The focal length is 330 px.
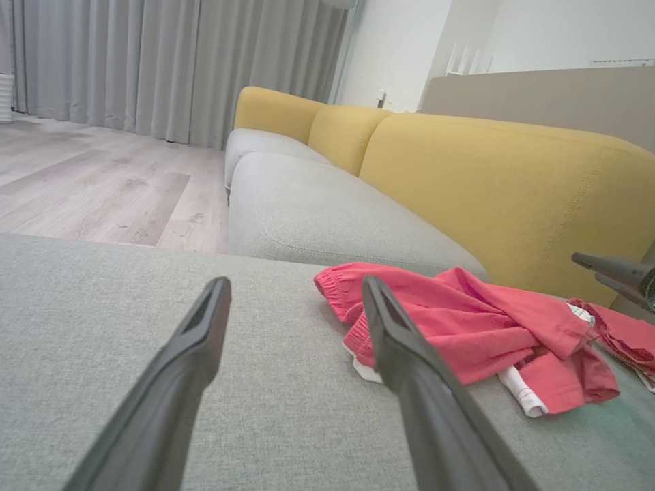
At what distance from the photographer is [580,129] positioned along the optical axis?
103.5cm

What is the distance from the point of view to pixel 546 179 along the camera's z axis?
2.491ft

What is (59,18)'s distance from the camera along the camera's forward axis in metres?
2.62

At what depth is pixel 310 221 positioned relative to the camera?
0.70 m

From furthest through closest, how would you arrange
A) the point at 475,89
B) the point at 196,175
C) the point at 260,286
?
the point at 196,175, the point at 475,89, the point at 260,286

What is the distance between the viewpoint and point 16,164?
154.3 centimetres

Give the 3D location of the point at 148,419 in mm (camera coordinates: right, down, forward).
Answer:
(-33, 32, 57)

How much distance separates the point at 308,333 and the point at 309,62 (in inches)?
141.67

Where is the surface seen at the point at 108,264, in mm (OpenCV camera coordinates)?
(-226, 20, 323)

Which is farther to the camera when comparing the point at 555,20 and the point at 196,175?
the point at 196,175

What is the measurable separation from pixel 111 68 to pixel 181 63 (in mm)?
629

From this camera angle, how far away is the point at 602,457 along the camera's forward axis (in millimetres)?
251

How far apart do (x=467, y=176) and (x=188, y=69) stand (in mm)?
3051

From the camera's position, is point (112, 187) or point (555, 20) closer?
point (555, 20)

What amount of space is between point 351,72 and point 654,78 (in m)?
2.45

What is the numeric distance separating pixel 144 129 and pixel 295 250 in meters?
3.27

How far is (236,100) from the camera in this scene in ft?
10.79

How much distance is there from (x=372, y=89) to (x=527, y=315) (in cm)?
246.9

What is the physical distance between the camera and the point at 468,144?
39.84 inches

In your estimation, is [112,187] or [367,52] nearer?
[112,187]

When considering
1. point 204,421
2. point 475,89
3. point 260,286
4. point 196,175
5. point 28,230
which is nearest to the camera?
point 204,421

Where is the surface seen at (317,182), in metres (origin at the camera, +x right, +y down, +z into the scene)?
(-0.032, -0.195, 1.048)

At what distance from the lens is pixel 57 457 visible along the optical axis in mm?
144
